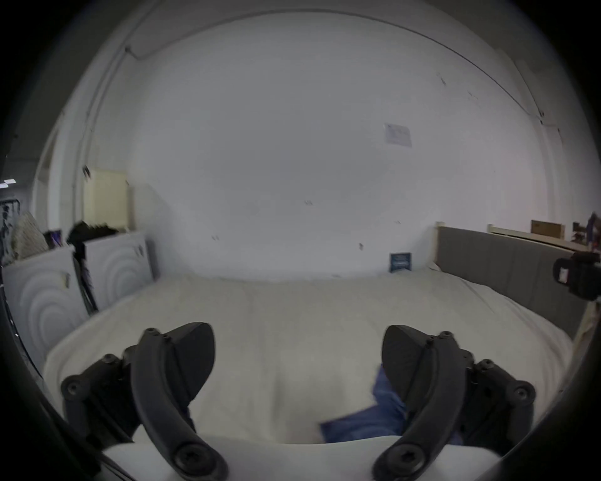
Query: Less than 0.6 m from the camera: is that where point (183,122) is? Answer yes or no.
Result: no
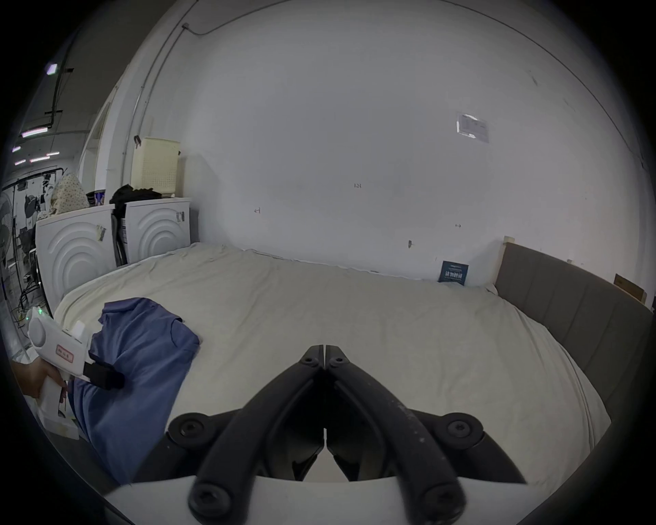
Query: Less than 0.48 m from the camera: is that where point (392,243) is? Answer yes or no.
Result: no
